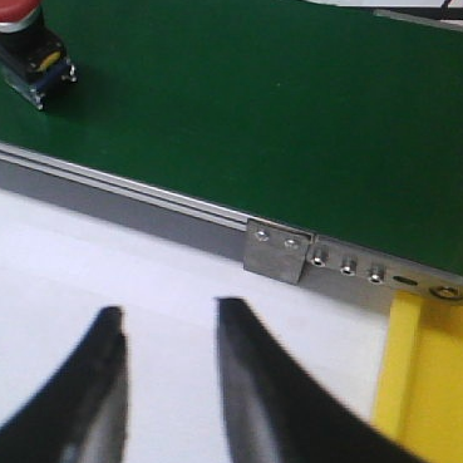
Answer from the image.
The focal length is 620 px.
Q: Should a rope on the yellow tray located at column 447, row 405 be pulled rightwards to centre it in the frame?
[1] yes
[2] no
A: [2]
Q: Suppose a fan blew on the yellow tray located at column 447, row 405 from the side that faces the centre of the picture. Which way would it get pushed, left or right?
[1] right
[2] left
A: [1]
